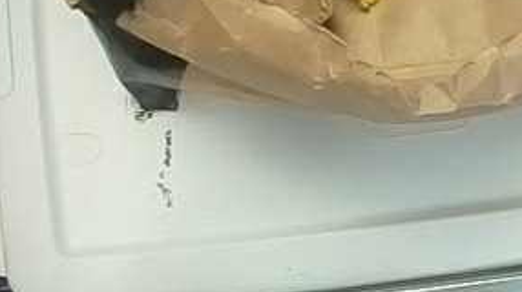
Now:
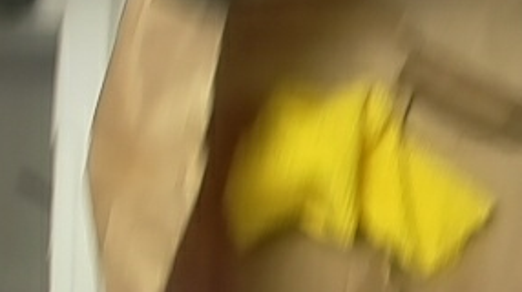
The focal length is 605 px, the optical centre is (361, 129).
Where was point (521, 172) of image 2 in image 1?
out of view
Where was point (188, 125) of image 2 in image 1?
out of view
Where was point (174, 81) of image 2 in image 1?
out of view
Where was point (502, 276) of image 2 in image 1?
out of view
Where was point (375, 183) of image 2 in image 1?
out of view
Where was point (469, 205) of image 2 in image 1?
out of view
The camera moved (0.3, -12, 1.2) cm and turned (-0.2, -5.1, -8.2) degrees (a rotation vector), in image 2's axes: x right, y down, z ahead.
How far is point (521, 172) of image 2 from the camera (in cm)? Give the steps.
Same point in image 1: out of view, so can't triangulate
Depth ≈ 26.7 cm
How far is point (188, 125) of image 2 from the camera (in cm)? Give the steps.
Same point in image 1: out of view, so can't triangulate
Depth ≈ 17.4 cm
